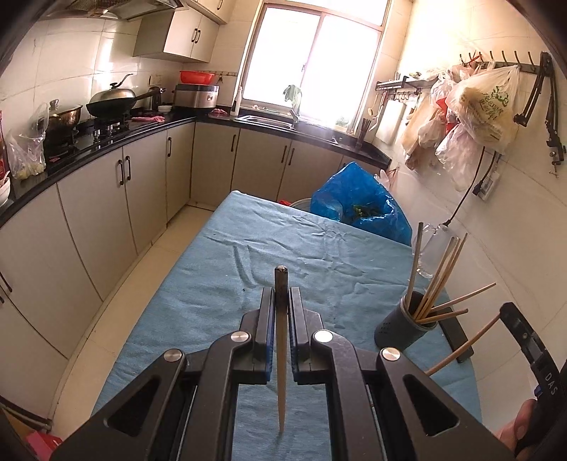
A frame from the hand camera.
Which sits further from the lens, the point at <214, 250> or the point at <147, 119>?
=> The point at <147, 119>
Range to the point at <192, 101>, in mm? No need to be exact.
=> Approx. 1210 millimeters
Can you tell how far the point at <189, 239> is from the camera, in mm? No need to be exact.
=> Approx. 1465 millimeters
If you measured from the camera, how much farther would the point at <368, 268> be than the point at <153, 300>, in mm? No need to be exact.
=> Approx. 213 millimeters
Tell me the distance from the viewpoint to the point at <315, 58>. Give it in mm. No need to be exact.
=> Approx. 1467 millimeters
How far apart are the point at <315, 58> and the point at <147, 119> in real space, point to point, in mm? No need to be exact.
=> Approx. 1523 millimeters
